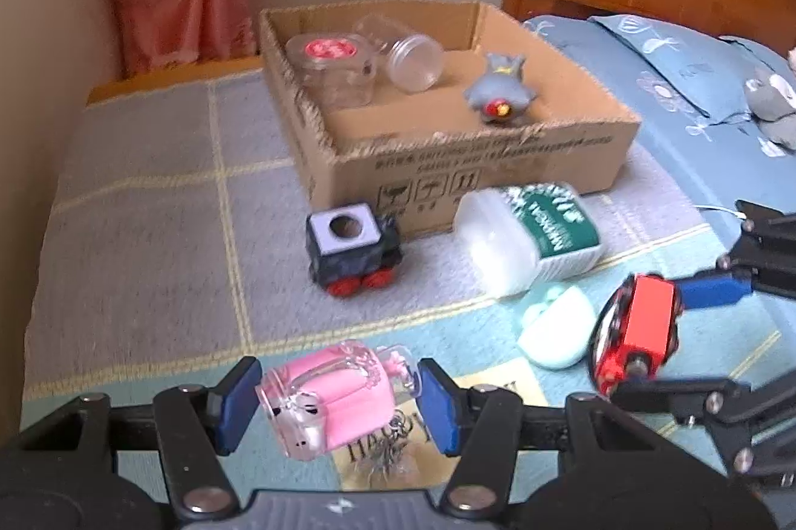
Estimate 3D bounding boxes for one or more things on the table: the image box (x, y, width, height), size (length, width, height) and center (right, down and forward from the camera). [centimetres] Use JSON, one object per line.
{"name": "toy train car", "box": [305, 203, 97, 94], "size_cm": [5.1, 2.7, 4.7], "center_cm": [-2.5, -0.4, 24.9]}
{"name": "mint green plastic object", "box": [517, 283, 80, 87], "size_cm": [5.0, 4.6, 2.3], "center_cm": [9.3, 3.9, 25.4]}
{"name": "white plastic bottle", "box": [454, 183, 149, 115], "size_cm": [8.0, 6.2, 4.2], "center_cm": [8.4, -1.4, 28.0]}

